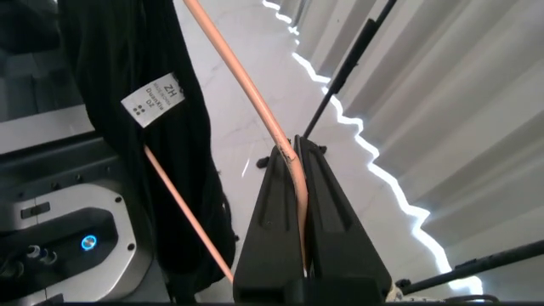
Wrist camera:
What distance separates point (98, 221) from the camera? 322mm
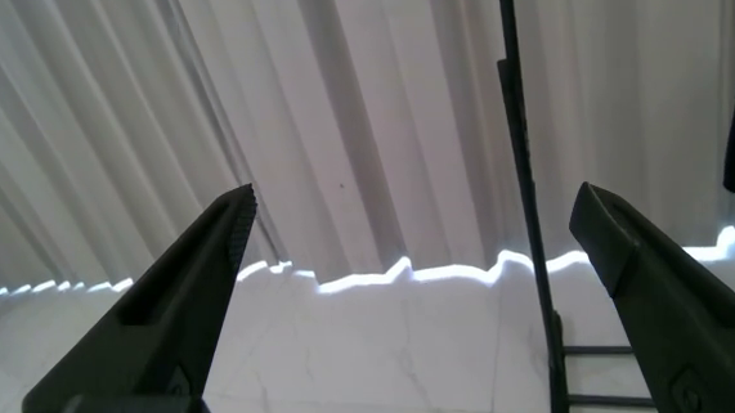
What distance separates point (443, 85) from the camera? 1161mm
